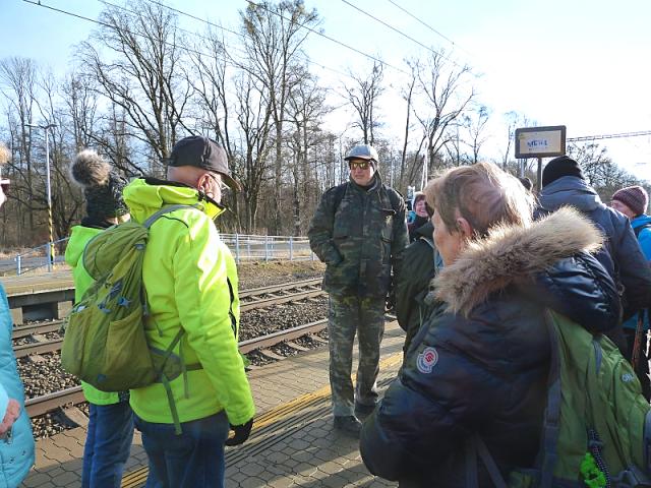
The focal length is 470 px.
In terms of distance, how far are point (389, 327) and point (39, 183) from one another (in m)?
44.0

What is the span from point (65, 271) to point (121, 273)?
1532 cm

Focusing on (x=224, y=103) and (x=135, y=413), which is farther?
(x=224, y=103)

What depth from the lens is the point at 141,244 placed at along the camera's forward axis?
197cm

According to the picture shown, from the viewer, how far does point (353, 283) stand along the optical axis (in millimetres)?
4059

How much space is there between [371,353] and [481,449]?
2.92 m

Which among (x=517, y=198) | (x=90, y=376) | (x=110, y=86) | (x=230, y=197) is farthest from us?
(x=230, y=197)

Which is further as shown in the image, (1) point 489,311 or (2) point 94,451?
(2) point 94,451

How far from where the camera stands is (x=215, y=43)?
108 feet

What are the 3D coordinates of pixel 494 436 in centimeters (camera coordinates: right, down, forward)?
(47, 53, 129)

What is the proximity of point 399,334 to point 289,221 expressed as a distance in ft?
135

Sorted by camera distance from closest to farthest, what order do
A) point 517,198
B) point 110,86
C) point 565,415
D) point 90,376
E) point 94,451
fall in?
point 565,415
point 517,198
point 90,376
point 94,451
point 110,86

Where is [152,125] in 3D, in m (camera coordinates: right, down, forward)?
(-11.95, -8.17, 32.09)

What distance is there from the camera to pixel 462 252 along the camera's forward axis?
1475 millimetres

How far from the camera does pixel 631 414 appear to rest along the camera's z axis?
1.20 m

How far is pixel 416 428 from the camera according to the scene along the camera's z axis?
1298mm

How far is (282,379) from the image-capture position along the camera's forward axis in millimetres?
5496

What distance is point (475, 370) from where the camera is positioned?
123cm

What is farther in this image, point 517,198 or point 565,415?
point 517,198

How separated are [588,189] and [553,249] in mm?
2486

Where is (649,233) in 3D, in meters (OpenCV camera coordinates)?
(2.91, -0.10, 4.18)

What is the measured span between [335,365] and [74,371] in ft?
8.17

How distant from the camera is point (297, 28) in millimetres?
33156
